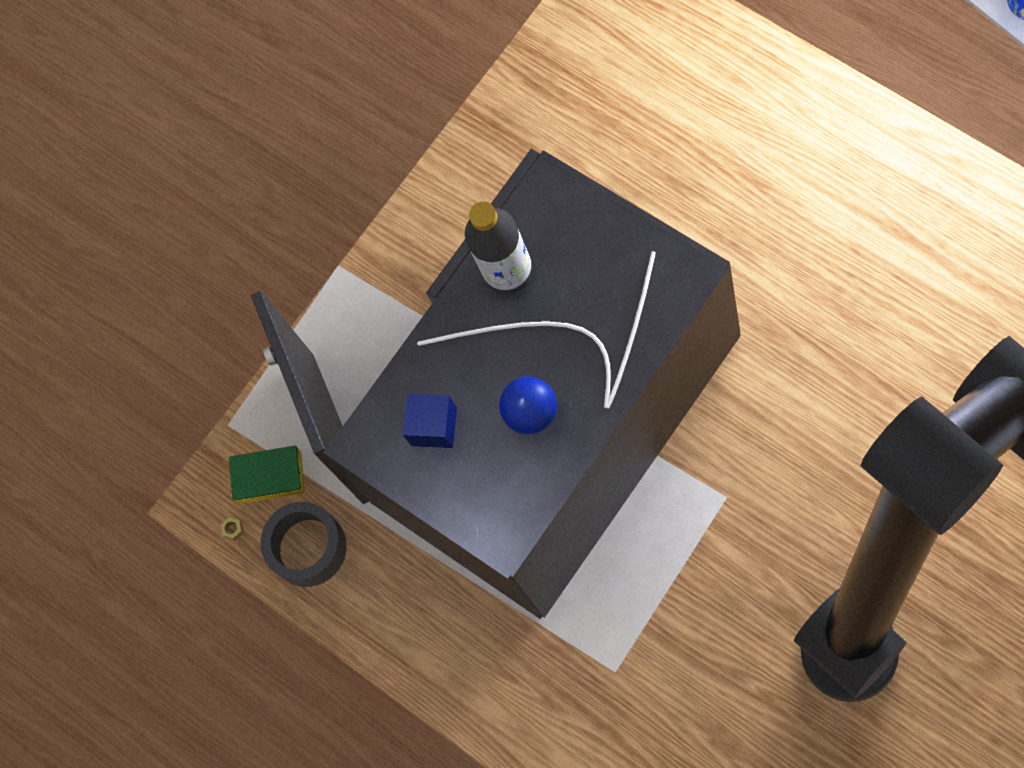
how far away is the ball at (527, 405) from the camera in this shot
2.26 m or so.

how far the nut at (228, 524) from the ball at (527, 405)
Around 0.55 m, point to point.

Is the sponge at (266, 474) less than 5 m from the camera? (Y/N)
Y.

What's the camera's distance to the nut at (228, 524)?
Maybe 2.62 m.

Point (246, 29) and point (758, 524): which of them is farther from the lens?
Point (246, 29) is further.

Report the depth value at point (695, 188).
It's about 2.66 m away.

